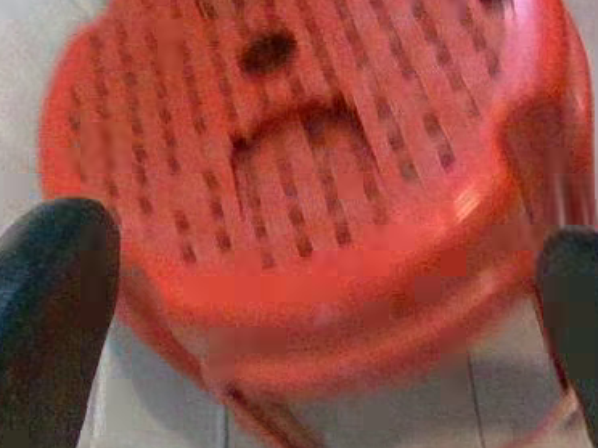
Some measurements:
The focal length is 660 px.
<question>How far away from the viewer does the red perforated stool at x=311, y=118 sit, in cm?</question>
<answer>33.6 cm</answer>
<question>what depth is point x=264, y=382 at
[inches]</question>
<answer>13.5 in</answer>
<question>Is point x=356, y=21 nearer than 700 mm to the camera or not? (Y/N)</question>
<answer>Y</answer>
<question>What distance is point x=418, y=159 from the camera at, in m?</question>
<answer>0.304 m</answer>
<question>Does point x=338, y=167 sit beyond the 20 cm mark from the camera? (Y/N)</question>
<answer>Y</answer>
